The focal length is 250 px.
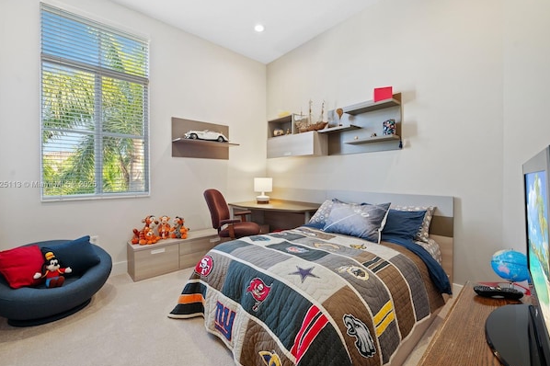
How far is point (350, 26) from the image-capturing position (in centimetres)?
344

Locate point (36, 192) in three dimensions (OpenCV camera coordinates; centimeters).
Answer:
(-250, 10, 262)

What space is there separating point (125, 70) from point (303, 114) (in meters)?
2.53

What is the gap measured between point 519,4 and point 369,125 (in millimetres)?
1575

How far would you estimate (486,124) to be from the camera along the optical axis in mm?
2389

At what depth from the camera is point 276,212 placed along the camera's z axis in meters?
4.24

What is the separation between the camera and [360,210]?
2.57 m

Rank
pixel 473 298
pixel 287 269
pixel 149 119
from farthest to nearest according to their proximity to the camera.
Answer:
pixel 149 119 > pixel 287 269 > pixel 473 298

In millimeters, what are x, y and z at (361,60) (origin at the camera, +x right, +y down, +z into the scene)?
(1135, -1604, 3314)

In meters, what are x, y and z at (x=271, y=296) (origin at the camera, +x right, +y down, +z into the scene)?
(-0.02, 0.66, 1.45)

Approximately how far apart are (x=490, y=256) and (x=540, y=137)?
1.11 metres

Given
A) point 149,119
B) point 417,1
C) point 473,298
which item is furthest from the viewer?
point 149,119

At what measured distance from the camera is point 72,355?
1.68 m

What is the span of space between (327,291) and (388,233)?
4.62 feet

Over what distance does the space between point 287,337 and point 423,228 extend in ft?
6.34

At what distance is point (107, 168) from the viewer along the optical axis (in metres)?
3.10

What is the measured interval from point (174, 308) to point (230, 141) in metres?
2.73

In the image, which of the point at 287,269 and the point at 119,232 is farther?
the point at 119,232

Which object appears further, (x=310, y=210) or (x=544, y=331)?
(x=310, y=210)

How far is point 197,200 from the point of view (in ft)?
12.6

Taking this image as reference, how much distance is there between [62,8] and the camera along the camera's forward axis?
2759mm

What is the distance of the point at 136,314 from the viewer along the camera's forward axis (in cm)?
219

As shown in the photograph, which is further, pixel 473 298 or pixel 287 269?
pixel 287 269
